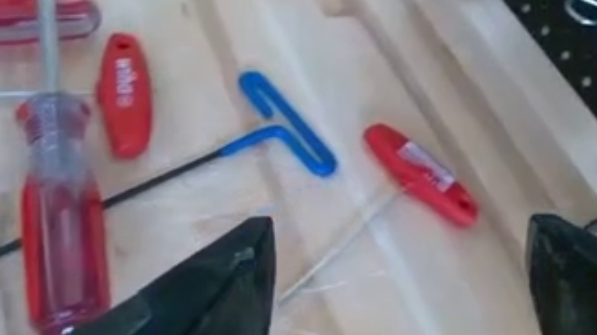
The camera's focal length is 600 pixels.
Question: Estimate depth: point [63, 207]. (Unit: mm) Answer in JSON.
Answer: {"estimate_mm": 244}

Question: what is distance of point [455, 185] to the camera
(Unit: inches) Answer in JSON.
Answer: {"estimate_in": 12.7}

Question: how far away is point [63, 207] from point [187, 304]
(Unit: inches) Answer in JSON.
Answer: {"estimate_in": 7.5}

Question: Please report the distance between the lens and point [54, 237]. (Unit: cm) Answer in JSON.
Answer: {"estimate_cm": 23.7}

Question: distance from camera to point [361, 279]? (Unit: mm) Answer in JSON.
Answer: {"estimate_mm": 288}

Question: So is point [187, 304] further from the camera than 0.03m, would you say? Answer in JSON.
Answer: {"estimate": true}

